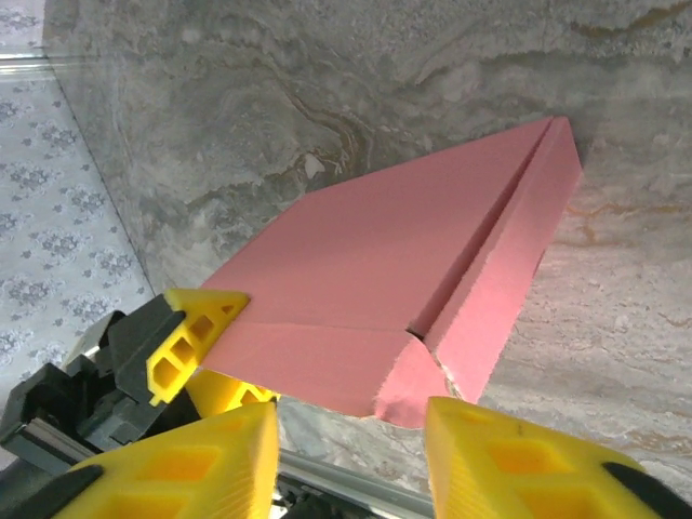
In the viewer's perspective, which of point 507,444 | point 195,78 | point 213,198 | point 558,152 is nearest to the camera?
point 507,444

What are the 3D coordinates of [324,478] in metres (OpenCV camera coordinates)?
(-0.027, 0.261, 0.501)

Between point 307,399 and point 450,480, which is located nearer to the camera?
point 450,480

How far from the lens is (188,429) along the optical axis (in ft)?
0.251

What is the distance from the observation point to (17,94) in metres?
0.687

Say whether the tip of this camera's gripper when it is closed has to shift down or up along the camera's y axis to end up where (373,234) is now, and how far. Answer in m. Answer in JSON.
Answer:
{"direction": "up", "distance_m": 0.047}

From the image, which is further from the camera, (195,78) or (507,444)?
(195,78)

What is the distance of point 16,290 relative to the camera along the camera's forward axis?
2.090ft

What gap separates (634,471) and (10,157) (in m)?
0.856

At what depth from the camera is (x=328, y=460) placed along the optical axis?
0.474 m

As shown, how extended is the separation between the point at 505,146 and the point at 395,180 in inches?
2.44

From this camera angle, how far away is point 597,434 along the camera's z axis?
0.745 ft

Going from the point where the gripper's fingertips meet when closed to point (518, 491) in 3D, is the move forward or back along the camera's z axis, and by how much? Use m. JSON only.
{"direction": "back", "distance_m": 0.036}

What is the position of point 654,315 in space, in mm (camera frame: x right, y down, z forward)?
(138, 25, 187)

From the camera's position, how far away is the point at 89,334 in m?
0.275

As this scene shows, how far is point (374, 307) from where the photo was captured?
0.139 metres

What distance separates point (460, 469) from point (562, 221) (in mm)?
167

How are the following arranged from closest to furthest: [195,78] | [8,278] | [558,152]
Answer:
[558,152]
[195,78]
[8,278]

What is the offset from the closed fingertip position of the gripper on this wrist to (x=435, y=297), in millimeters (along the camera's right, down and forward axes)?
(25, -24, 33)

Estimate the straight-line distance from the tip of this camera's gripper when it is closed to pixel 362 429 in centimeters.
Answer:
32.8

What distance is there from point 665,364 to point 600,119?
0.378ft

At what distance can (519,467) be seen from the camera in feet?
0.238

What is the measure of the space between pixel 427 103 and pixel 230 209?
25.9cm

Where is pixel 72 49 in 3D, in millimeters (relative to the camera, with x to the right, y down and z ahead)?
(-389, -299, 592)

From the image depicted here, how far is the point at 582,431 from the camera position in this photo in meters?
0.233

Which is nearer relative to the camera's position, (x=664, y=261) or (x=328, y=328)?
(x=328, y=328)

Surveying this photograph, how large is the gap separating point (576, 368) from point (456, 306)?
0.140m
